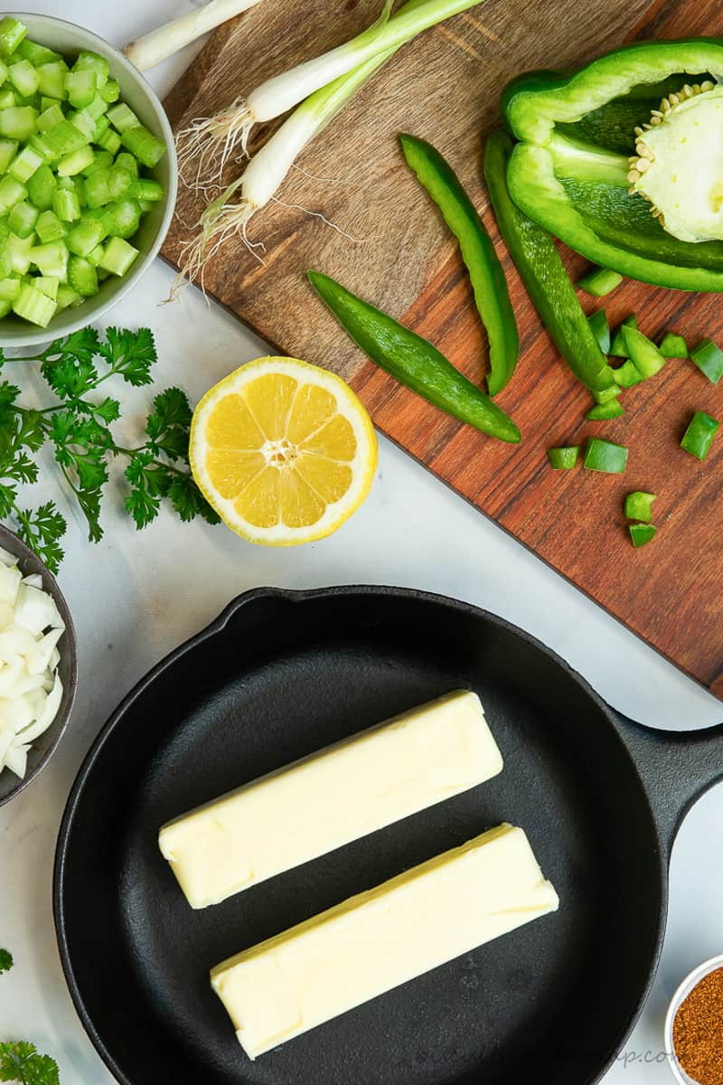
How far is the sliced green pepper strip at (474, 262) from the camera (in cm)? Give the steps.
Edges: (408, 134), (501, 392)
True span ≈ 9.8 cm
Apparent span = √((501 − 408)² + (392 − 134)²) = 274 px
Focal length ≈ 2370 px
Depth = focal length × true span / apparent span = 2370 × 9.8 / 274 = 84.8 cm
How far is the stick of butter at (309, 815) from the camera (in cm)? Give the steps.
Edges: (172, 871), (490, 728)
True span ≈ 12.4 cm
Apparent span = √((490 − 172)² + (871 − 728)²) = 349 px
Depth = focal length × true span / apparent span = 2370 × 12.4 / 349 = 84.2 cm
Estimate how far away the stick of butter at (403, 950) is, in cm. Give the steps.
Edges: (228, 1016), (537, 863)
True span ≈ 12.3 cm
Apparent span = √((537 − 228)² + (1016 − 863)²) = 345 px
Depth = focal length × true span / apparent span = 2370 × 12.3 / 345 = 84.5 cm
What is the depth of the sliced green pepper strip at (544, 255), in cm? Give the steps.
Edges: (486, 141), (603, 403)
True span ≈ 10.3 cm
Apparent span = √((603 − 486)² + (403 − 141)²) = 287 px
Depth = focal length × true span / apparent span = 2370 × 10.3 / 287 = 85.1 cm
